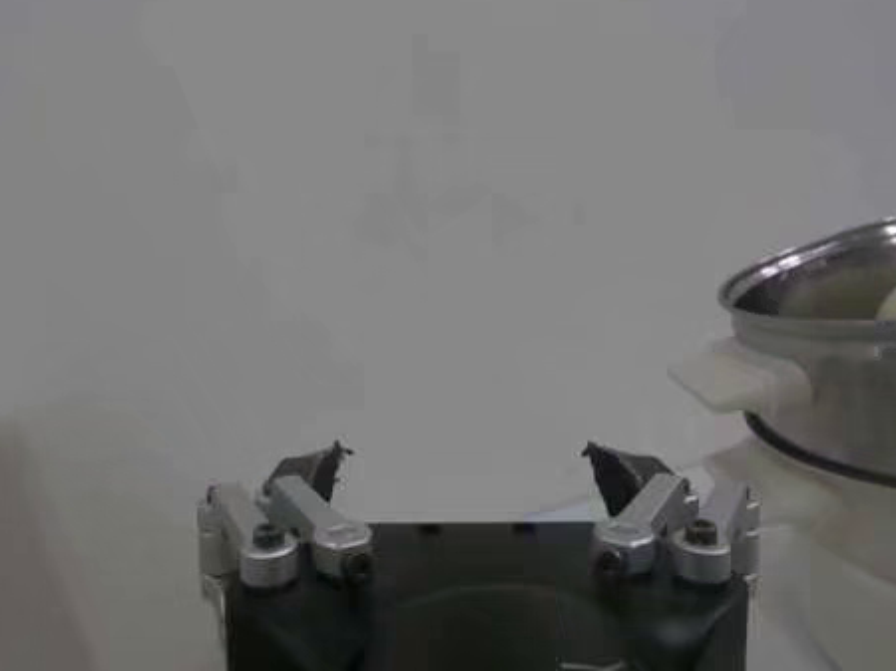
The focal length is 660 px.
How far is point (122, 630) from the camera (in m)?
0.687
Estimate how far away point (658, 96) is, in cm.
59.7
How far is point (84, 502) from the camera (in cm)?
65.7
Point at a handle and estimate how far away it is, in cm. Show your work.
Position in the image: (739, 379)
Edge pixels: (669, 370), (808, 382)
Size in pixels = √((808 - 669)² + (382 - 370)²) = 140 px
Physical size ≈ 7.2 cm
Distance from the camera = focal length · physical size / size in pixels = 660 · 7.2 / 140 = 33.9 cm
